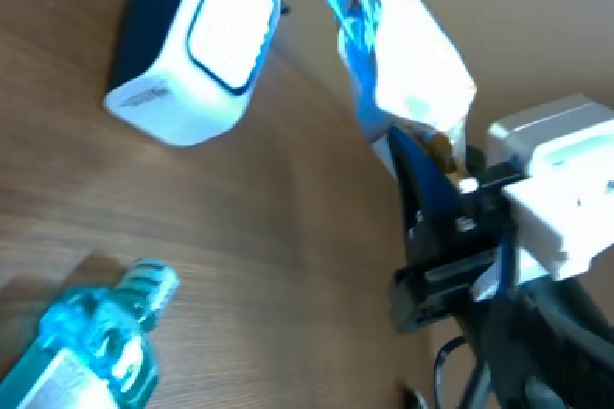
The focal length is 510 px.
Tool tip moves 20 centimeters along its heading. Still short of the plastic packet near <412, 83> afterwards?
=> No.
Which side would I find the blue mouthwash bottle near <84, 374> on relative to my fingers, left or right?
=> left
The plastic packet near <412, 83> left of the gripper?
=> No.
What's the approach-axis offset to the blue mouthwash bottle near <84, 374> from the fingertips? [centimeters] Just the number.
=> 9.5
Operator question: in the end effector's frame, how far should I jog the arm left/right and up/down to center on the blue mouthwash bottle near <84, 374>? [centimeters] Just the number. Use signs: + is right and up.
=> (-7.2, -13.4)
